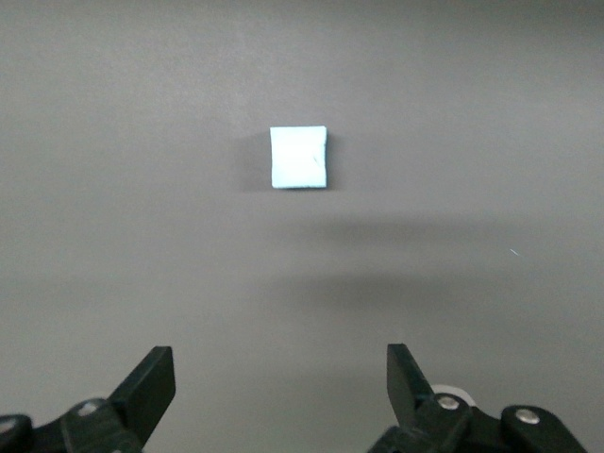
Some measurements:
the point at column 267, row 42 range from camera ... 0.411 m
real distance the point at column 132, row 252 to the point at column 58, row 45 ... 0.252 m
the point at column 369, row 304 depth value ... 0.484 m
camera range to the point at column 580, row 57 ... 0.413 m
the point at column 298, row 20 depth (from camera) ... 0.406 m
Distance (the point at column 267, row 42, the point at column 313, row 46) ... 0.052 m
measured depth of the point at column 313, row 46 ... 0.412 m
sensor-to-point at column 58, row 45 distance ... 0.413 m
